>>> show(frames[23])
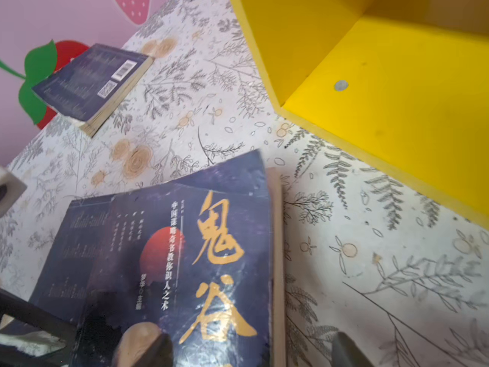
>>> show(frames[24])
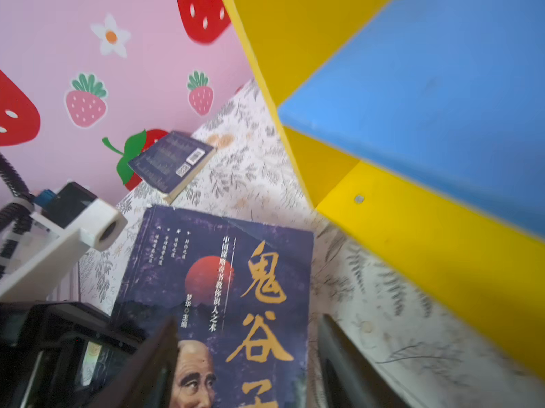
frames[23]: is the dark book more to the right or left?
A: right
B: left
B
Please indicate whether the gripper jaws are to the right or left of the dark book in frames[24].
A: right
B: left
A
